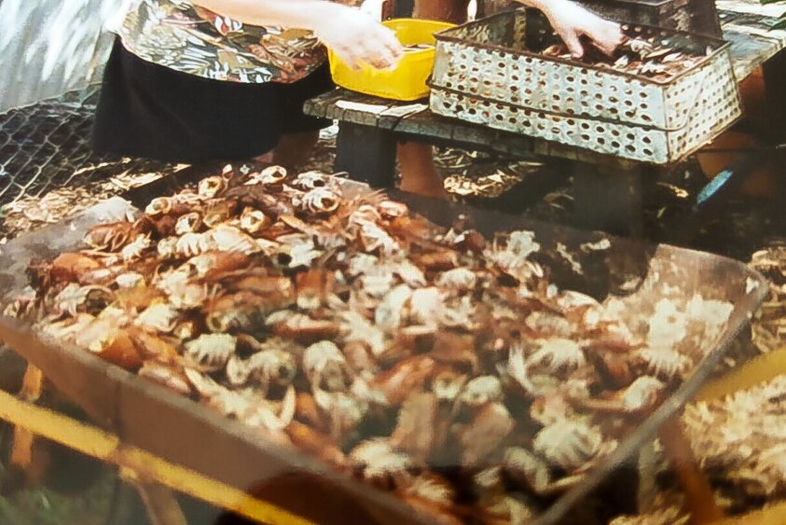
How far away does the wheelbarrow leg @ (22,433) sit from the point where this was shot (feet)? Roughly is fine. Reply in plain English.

Somewhere near 6 ft.

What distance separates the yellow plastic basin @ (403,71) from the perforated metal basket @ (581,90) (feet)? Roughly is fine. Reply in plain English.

Roughly 1 ft in a straight line.

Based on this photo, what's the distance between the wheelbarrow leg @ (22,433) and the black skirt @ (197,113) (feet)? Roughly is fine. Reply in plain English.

About 2 ft, straight-line.

